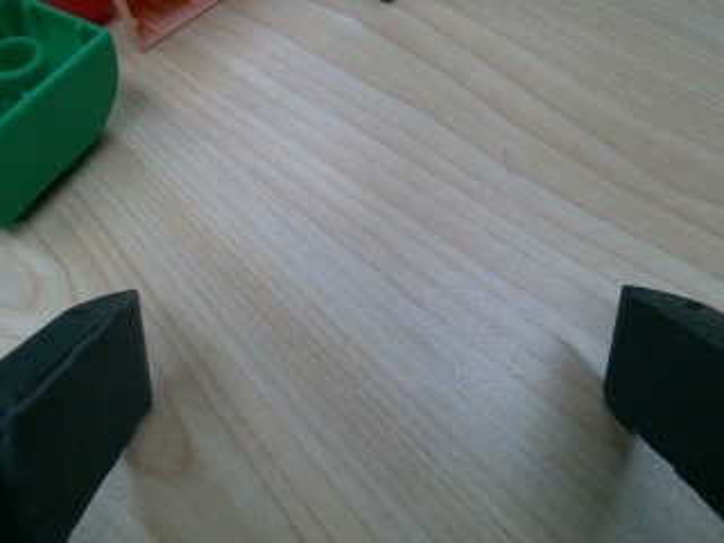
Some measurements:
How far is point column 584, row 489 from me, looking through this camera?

I'd estimate 9.2 centimeters.

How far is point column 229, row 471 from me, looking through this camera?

I'd estimate 9.0 centimeters.

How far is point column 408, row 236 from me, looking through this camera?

I'd estimate 11.5 centimeters.

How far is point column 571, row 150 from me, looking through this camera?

I'd estimate 12.9 centimeters.

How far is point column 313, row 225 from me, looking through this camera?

I'd estimate 11.5 centimeters.

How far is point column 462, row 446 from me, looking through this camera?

I'd estimate 9.5 centimeters.

